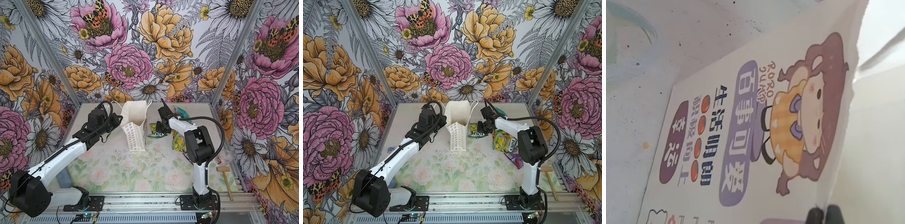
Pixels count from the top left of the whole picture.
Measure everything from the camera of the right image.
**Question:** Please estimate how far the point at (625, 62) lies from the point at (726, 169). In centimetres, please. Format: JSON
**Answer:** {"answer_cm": 18.6}

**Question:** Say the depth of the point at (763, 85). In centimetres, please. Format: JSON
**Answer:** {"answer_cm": 18.3}

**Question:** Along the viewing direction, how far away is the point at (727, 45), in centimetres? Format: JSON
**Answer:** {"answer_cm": 39.3}

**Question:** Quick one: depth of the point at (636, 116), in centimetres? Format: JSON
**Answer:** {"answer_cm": 31.9}

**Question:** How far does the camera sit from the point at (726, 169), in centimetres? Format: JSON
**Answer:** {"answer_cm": 19.6}

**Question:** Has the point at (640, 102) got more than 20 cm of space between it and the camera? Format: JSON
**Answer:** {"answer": true}

